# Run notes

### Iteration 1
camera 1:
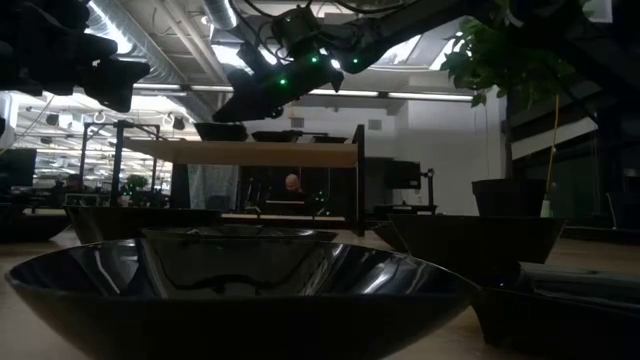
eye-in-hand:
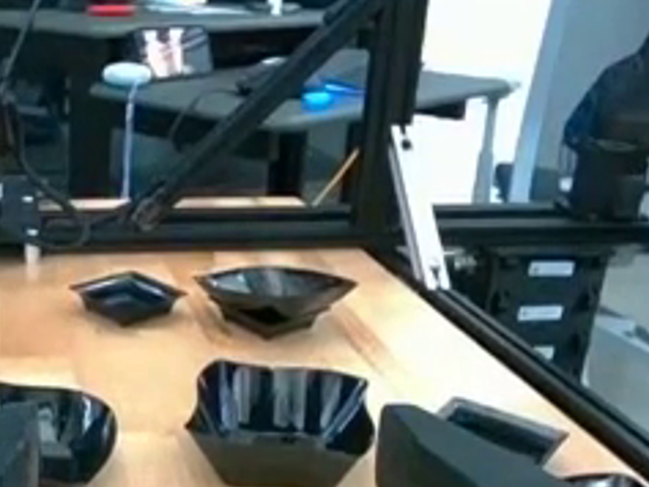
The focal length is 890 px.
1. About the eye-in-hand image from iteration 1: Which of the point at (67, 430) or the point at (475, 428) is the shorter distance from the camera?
The point at (67, 430).
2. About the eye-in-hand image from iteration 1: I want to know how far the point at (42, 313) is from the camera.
~62.2 cm.

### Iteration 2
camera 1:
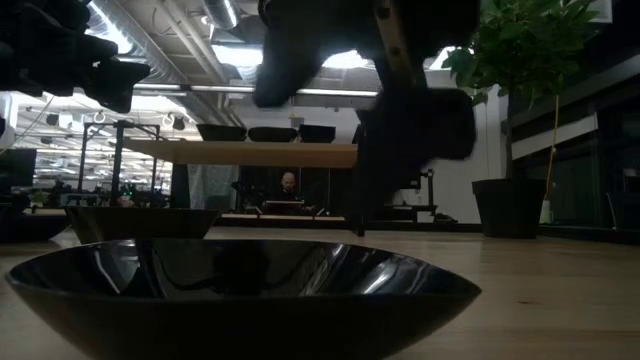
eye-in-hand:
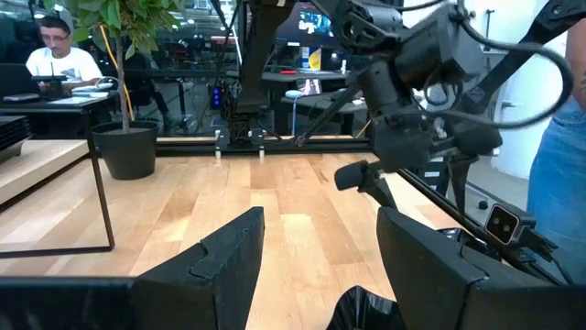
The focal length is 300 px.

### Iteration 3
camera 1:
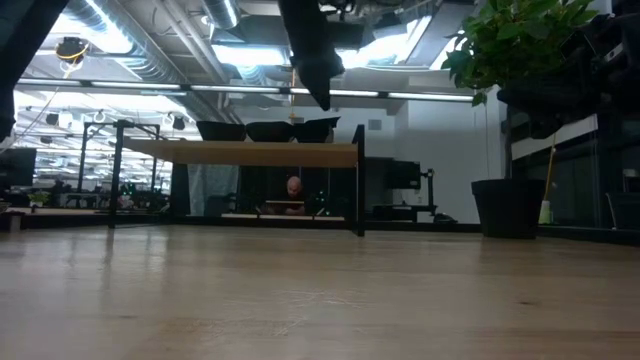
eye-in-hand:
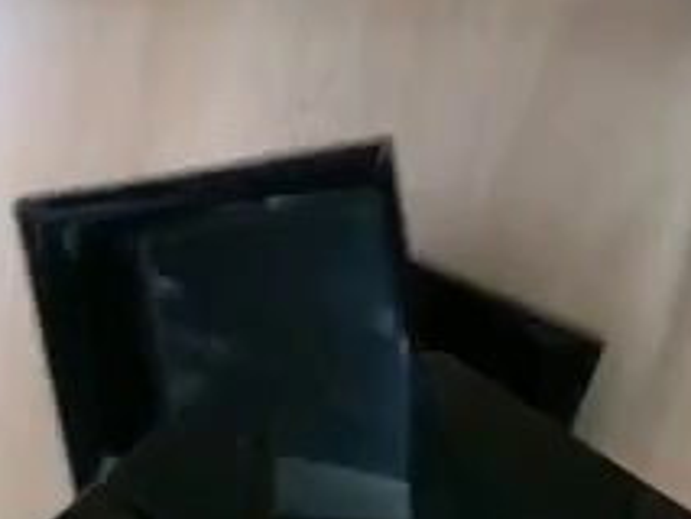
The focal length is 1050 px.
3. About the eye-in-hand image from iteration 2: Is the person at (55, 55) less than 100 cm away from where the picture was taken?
No.
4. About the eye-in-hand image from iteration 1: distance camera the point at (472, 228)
~86.5 cm.
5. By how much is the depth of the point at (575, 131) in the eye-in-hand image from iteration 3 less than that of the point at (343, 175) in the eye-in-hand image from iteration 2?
21.8 cm.
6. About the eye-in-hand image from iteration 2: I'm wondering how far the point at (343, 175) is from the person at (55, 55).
~284.5 cm.
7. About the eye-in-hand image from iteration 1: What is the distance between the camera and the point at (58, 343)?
~57.8 cm.
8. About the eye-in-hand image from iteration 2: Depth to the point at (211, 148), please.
~76.1 cm.
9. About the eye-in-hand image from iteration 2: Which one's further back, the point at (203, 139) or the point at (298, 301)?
The point at (203, 139).
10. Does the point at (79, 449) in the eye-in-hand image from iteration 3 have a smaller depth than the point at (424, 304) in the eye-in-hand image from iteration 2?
No.
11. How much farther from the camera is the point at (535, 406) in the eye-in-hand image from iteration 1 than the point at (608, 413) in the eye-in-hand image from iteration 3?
41.2 cm.
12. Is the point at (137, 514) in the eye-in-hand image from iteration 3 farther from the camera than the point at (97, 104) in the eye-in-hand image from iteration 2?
No.
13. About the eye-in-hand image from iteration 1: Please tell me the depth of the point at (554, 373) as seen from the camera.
~61.1 cm.
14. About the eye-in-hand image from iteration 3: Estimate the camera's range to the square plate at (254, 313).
~14.9 cm.
